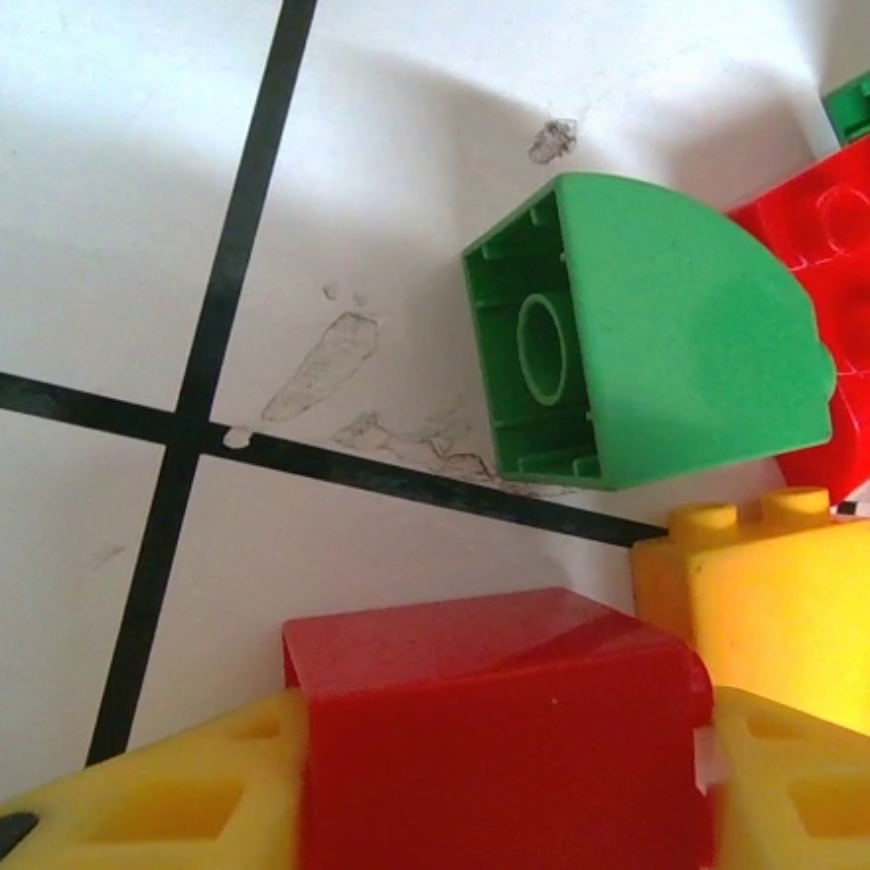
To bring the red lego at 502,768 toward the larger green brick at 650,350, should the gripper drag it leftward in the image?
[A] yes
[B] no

B

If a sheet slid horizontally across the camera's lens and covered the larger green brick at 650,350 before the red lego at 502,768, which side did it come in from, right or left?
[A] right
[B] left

A

